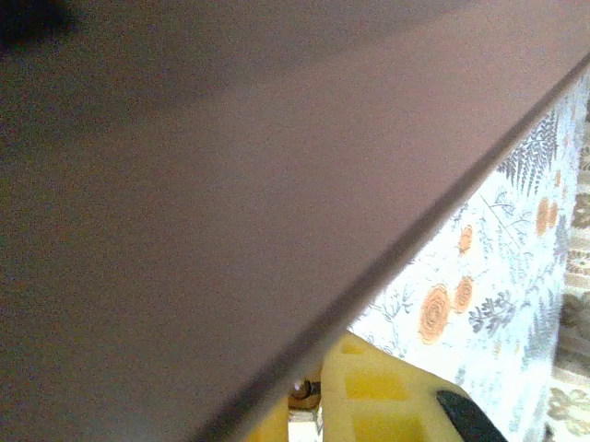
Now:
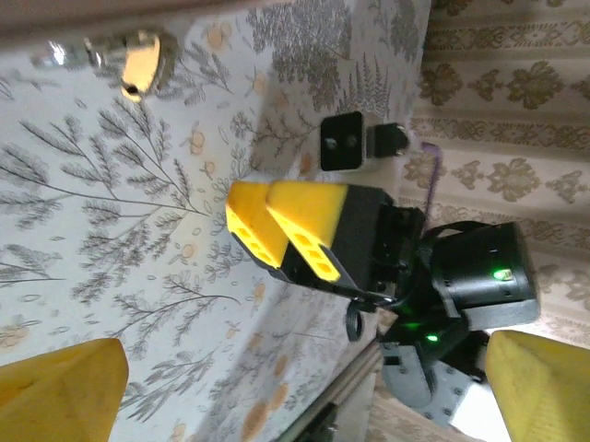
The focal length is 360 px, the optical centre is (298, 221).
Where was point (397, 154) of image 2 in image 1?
moved
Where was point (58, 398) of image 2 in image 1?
moved
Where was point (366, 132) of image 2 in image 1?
moved
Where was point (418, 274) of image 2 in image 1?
out of view
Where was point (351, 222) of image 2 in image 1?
out of view
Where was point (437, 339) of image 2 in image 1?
out of view
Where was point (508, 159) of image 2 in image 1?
out of view
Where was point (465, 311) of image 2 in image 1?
out of view
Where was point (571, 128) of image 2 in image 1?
out of view
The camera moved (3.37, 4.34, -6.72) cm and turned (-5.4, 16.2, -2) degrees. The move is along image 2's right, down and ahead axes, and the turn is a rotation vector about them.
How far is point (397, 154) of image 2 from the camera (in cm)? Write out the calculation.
Same point in image 1: it moved, so can't triangulate
Estimated depth ≈ 25.3 cm
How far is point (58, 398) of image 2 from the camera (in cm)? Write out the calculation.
Same point in image 1: it moved, so can't triangulate
Estimated depth ≈ 7.0 cm
